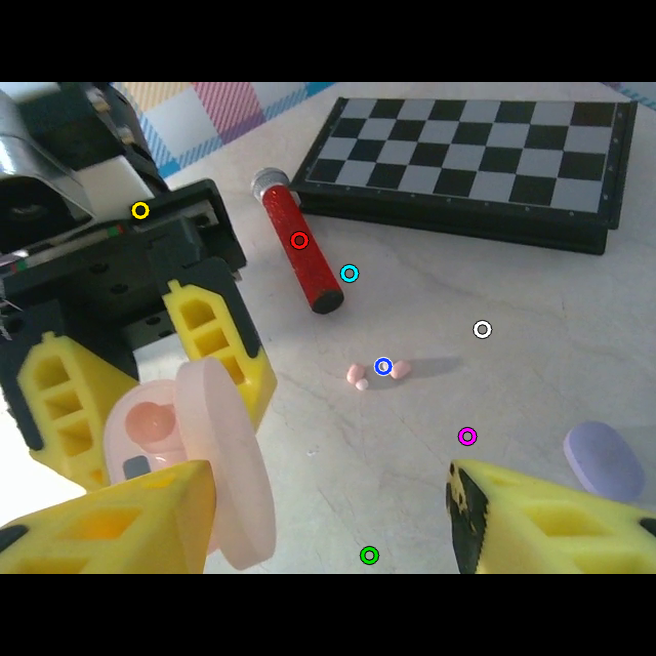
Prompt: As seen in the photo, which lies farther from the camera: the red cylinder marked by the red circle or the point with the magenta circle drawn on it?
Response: The red cylinder marked by the red circle is the more distant one.

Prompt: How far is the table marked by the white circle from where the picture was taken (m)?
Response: 0.400m, roughly.

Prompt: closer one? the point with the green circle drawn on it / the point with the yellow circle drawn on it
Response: The point with the yellow circle drawn on it, by the look of it.

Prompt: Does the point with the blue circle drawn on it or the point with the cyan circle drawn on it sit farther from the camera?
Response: It would be the point with the cyan circle drawn on it.

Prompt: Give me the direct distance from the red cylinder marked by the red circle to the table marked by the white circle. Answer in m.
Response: Just about 0.224m.

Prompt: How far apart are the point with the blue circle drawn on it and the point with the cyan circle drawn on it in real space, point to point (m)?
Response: It comes to 0.129m.

